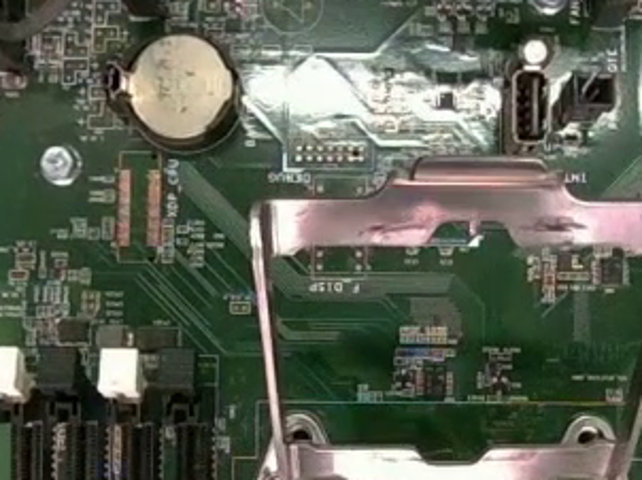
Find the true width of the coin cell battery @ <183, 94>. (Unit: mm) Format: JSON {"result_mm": 24}
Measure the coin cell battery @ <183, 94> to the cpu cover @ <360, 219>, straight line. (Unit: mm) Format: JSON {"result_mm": 63}
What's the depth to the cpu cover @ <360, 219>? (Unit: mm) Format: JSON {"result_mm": 115}
